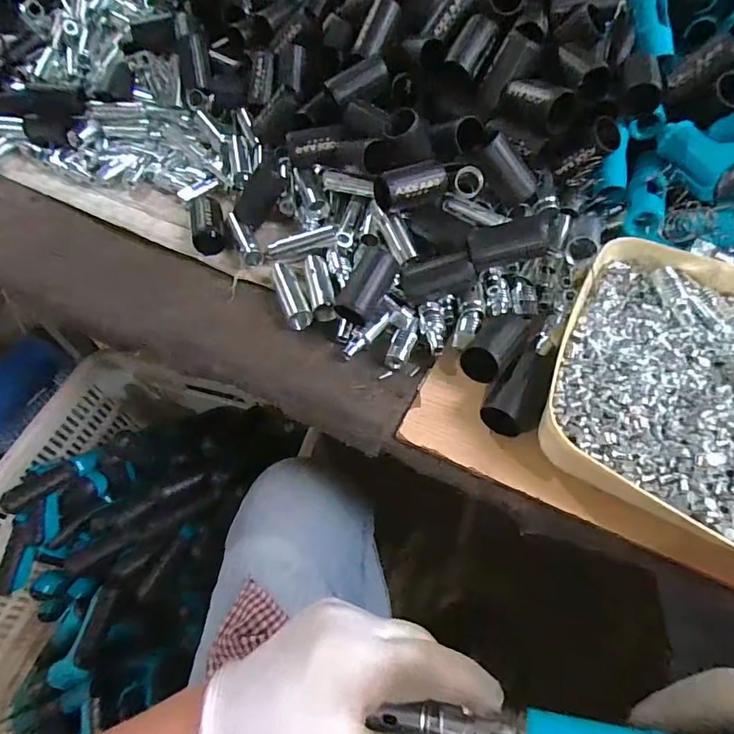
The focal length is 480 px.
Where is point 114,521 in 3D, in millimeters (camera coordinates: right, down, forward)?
(-357, 218, 672)

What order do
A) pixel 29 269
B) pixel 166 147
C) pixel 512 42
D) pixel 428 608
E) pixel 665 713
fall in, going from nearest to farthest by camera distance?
pixel 665 713
pixel 512 42
pixel 166 147
pixel 29 269
pixel 428 608

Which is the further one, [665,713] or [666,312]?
[666,312]

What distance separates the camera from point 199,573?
24.80 inches

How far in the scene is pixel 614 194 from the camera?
0.440m

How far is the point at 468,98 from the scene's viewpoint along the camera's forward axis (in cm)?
47.1

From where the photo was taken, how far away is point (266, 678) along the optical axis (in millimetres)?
216

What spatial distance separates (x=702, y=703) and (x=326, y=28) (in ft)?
2.181

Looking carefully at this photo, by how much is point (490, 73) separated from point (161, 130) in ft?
1.366

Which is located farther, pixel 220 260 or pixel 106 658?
pixel 106 658

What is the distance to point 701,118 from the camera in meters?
0.442

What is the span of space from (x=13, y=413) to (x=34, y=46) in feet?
2.380

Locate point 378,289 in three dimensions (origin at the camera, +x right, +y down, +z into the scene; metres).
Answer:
(0.010, -0.065, 0.401)

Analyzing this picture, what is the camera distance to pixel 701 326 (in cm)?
37.8

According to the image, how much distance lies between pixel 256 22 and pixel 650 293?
0.567m

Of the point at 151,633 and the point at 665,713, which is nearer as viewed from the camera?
the point at 665,713

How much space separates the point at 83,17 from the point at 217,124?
387 mm

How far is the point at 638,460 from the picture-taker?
30.0 centimetres

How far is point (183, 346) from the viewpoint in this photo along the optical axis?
17.45 inches

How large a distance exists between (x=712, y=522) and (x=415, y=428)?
0.193m

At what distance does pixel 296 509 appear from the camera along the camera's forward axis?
0.471 meters

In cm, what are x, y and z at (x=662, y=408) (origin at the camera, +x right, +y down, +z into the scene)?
(20.1, 2.8, 32.4)

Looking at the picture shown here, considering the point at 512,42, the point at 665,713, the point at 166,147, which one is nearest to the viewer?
the point at 665,713
